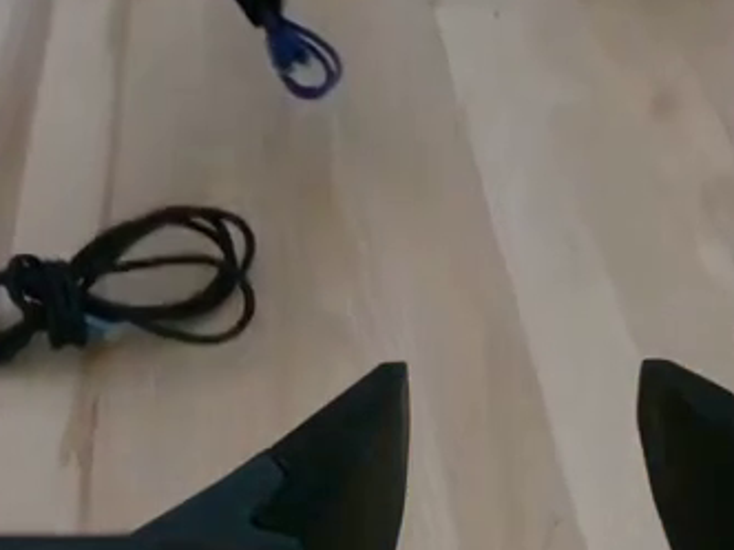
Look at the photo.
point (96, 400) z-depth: 12.4 in.
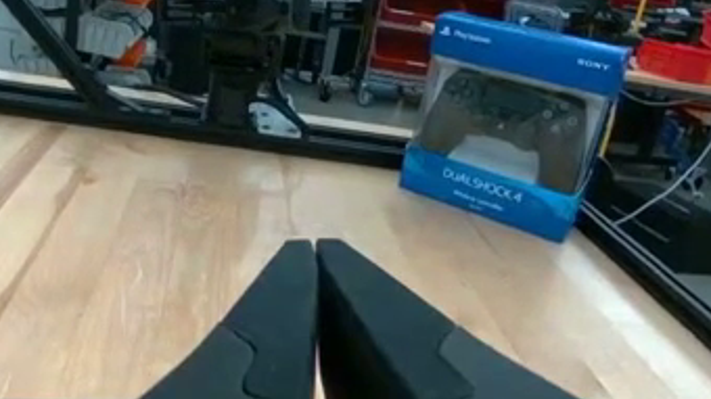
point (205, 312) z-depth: 16.7 in.
